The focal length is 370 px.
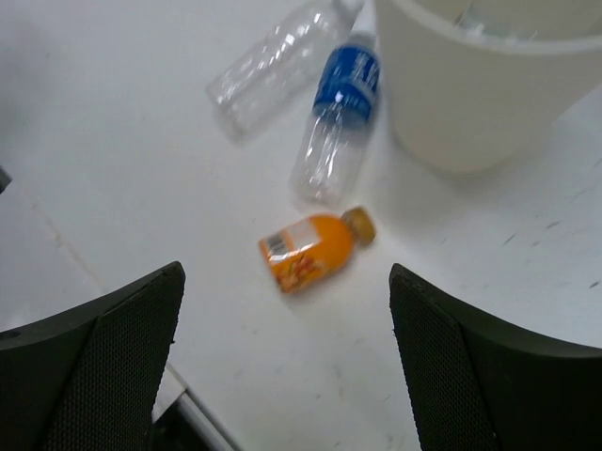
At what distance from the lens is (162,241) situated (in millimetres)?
477

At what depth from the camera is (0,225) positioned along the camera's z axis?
53.7 cm

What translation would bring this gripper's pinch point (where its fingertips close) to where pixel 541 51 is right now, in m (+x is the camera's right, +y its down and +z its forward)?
(0.118, -0.100, 0.020)

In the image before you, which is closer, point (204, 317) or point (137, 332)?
point (137, 332)

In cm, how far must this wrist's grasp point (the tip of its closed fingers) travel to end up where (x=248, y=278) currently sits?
30.1

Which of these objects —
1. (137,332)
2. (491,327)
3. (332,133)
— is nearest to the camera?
(491,327)

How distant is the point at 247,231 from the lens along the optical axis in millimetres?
451

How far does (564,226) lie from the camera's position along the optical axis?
1.221 feet

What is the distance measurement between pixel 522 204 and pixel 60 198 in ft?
1.956

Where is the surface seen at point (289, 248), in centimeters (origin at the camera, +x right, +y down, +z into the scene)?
(-1.2, 1.7, 36.3)

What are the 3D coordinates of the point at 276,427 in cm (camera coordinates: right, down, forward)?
(-2.8, 21.9, 40.9)

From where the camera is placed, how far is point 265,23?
1.605 ft

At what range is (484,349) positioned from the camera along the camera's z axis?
0.237ft

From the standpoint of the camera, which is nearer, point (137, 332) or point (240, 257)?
point (137, 332)

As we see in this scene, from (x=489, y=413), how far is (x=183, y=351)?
0.432m

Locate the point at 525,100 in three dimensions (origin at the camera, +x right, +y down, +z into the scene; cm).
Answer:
(13.4, -7.8, 21.8)

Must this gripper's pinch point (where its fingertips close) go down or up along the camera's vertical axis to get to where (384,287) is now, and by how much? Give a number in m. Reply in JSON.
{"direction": "down", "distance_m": 0.046}

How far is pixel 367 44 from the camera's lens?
0.404 m

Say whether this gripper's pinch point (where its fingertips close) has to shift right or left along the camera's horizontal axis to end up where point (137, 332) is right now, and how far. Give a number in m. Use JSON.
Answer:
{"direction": "left", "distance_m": 0.041}

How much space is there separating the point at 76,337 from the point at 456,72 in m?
0.224

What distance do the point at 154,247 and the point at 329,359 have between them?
0.262 meters

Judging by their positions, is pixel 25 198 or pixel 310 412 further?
pixel 25 198

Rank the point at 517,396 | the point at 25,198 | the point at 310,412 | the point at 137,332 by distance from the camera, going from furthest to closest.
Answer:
the point at 25,198, the point at 310,412, the point at 137,332, the point at 517,396

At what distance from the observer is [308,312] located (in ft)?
1.377

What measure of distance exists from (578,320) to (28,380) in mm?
439

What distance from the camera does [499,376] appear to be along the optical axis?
6.7 centimetres

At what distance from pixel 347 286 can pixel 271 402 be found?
0.517 ft
